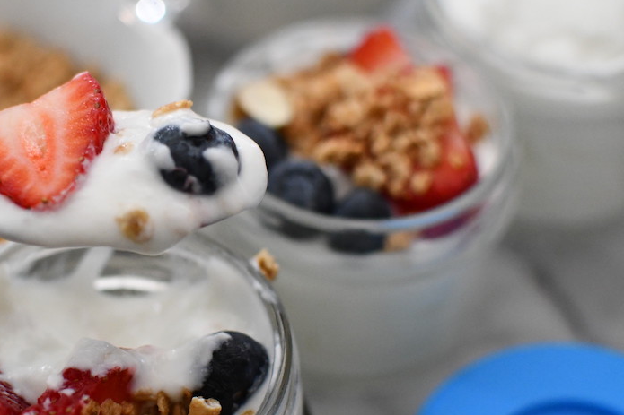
The sliced strawberry at pixel x=38, y=143 and the blueberry at pixel x=234, y=372 are 0.057 meters apart.
Width-wise, the glass jar at pixel x=392, y=275 comes in at 0.082 meters.
Comparing how far the sliced strawberry at pixel x=38, y=143 and the glass jar at pixel x=392, y=275 are from the camera, the farther is the glass jar.
